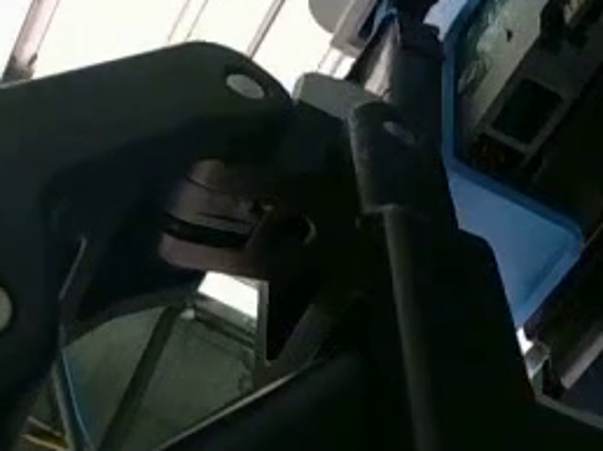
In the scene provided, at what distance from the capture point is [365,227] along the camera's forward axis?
97 mm

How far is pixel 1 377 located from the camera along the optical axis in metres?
0.068

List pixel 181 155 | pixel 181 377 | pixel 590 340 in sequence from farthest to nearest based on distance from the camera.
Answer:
pixel 181 377 → pixel 590 340 → pixel 181 155

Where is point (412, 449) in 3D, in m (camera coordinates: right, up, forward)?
(0.009, -0.017, 0.072)

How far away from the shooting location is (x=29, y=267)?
3.01 inches

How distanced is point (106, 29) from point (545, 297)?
0.197m

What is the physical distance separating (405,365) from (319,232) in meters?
0.033

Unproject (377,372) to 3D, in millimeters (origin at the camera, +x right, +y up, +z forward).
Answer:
(7, -13, 83)

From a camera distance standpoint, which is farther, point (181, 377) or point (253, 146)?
point (181, 377)

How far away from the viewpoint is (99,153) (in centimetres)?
9.1

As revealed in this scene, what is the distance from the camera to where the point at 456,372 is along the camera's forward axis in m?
0.079

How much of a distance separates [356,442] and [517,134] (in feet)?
0.176

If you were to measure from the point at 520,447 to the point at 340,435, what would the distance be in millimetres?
15

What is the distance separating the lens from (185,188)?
10.4 centimetres

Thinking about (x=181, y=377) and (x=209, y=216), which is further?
(x=181, y=377)

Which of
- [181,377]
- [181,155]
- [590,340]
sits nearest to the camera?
[181,155]

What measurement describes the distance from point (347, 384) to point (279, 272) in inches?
1.10

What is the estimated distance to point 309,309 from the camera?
0.345 feet

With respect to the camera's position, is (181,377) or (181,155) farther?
(181,377)

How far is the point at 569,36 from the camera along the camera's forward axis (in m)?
0.111

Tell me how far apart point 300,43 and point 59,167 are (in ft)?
0.655

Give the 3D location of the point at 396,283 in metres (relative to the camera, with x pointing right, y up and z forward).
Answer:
(0.009, -0.005, 0.086)

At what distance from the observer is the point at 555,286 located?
0.426ft
